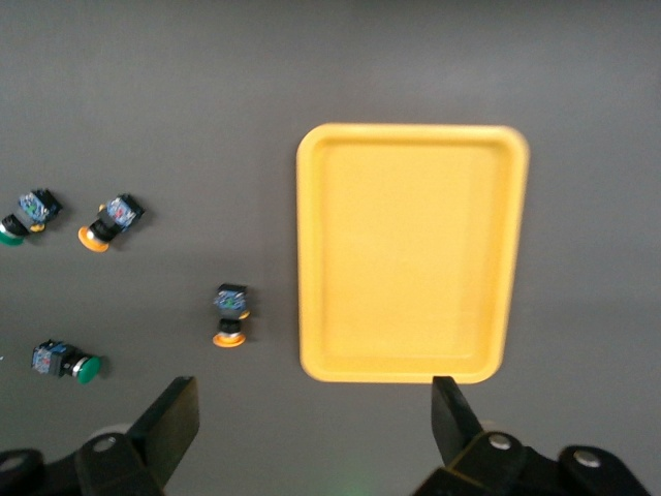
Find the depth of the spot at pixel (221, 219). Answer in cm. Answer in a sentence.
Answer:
Looking through the camera, the spot at pixel (221, 219) is about 51.9 cm away.
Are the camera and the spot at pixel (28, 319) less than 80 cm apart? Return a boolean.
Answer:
True
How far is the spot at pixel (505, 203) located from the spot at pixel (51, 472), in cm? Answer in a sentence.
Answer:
The actual distance between the spot at pixel (505, 203) and the spot at pixel (51, 472) is close to 48.9 cm.
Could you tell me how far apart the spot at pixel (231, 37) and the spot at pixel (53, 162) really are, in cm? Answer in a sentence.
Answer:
A string stretched from the spot at pixel (231, 37) to the spot at pixel (53, 162) would measure 27.8 cm.
